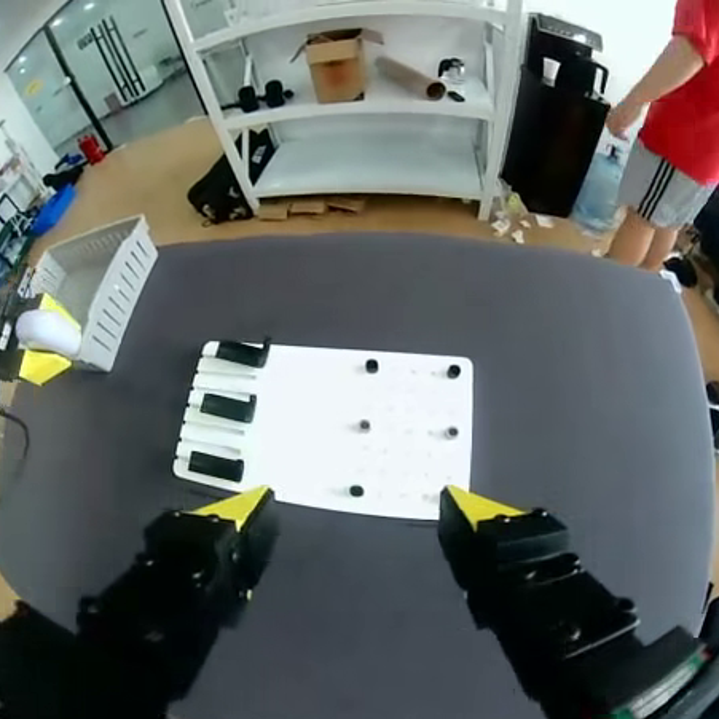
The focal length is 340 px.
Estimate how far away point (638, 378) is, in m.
0.308
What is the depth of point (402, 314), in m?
0.364
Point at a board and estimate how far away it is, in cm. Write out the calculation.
Position in the image: (402, 429)
Opposite edges: (318, 508), (330, 347)
Apparent span = sqrt((330 - 318)^2 + (508 - 347)^2) = 161 px
Actual span ≈ 16.0 cm
Distance = focal length * actual span / apparent span = 340 * 16.0 / 161 = 33.8 cm
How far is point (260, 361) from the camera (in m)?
0.329
